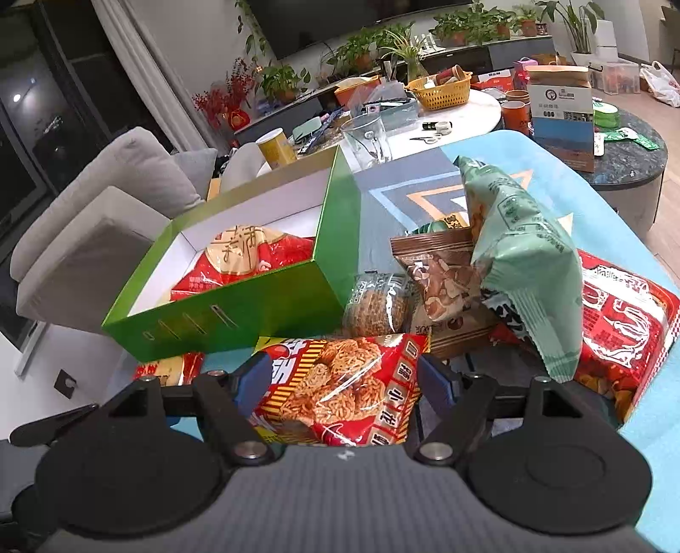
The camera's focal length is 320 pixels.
- Camera distance of the point at <559, 492>, in cm? Digits only.
= 3.6
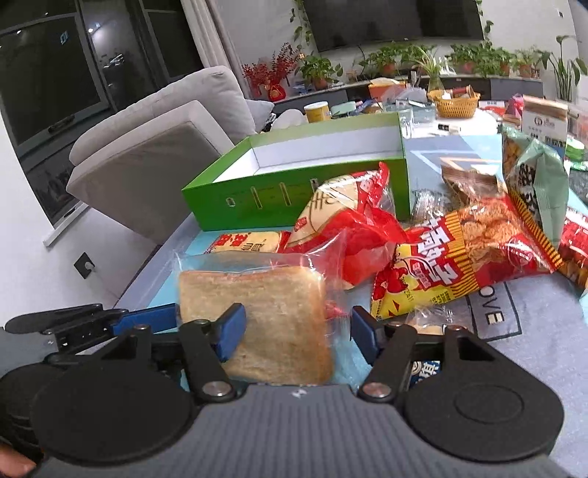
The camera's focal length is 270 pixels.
- Camera distance of the point at <101, 328>, in cm? Digits only.
= 14.4
